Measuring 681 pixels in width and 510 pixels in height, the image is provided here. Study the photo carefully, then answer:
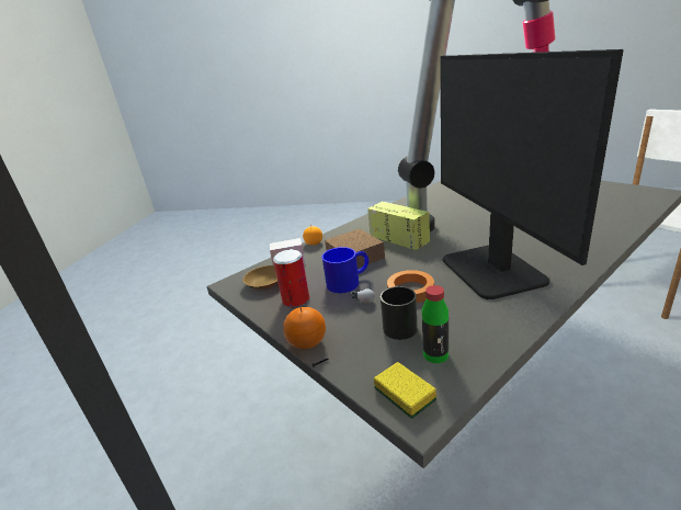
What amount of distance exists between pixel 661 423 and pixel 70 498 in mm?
2103

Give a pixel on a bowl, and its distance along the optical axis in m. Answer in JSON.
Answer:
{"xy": [261, 278], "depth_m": 1.087}

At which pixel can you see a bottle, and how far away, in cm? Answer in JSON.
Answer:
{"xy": [435, 326], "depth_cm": 69.6}

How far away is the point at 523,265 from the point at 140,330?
2133 mm

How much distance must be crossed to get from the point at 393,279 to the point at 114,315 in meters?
2.211

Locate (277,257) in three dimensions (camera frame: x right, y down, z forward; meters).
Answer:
(-0.141, 0.005, 0.918)

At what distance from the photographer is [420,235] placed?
1129 mm

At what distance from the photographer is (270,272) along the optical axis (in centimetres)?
109.5

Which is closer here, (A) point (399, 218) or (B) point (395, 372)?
(B) point (395, 372)

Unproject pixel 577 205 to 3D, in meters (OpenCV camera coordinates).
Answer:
(0.389, -0.081, 0.671)

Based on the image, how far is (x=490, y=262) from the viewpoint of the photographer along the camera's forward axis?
999mm

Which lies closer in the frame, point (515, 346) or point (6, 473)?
point (515, 346)

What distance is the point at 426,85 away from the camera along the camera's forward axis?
3.485ft

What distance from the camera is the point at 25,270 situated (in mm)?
202

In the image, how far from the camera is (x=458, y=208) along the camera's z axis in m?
1.362

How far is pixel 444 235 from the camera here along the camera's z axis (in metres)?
1.196

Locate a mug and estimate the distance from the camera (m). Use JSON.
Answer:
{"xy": [343, 271], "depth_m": 0.954}

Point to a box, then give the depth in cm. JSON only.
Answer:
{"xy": [359, 244], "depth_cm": 110.1}

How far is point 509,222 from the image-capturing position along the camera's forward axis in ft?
2.852

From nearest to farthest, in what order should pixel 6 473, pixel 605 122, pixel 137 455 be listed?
pixel 137 455 → pixel 605 122 → pixel 6 473

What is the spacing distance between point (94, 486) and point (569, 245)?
172.8 centimetres
